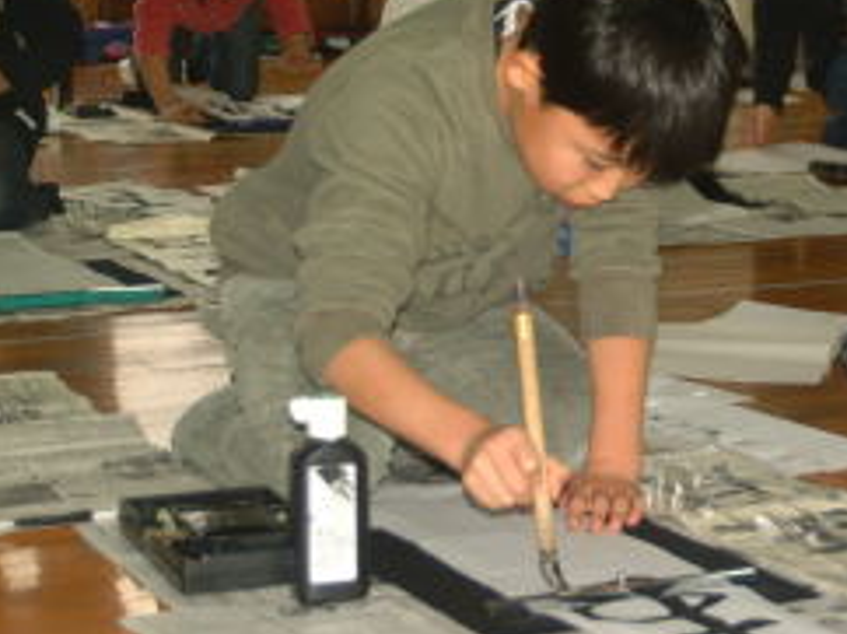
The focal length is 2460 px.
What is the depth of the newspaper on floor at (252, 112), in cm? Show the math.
Endpoints: (186, 96), (303, 102)
Actual span ≈ 27.0 cm
Span in pixels = √((303 − 186)² + (102 − 96)²) = 117 px
Depth = focal length × actual span / span in pixels = 2460 × 27.0 / 117 = 567.7 cm
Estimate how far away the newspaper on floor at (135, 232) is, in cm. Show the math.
Endpoints: (62, 217), (210, 240)
Actual span ≈ 25.9 cm
Span in pixels = √((210 − 62)² + (240 − 217)²) = 150 px
Depth = focal length × actual span / span in pixels = 2460 × 25.9 / 150 = 424.8 cm
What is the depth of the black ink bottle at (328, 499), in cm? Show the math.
Endpoints: (330, 394), (328, 604)
Actual span ≈ 17.2 cm
Span in pixels = √((330 − 328)² + (604 − 394)²) = 210 px
Depth = focal length × actual span / span in pixels = 2460 × 17.2 / 210 = 201.5 cm
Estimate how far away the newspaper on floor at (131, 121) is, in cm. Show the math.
Endpoints: (49, 118), (214, 132)
Actual span ≈ 37.4 cm
Span in pixels = √((214 − 49)² + (132 − 118)²) = 166 px
Depth = focal length × actual span / span in pixels = 2460 × 37.4 / 166 = 554.2 cm
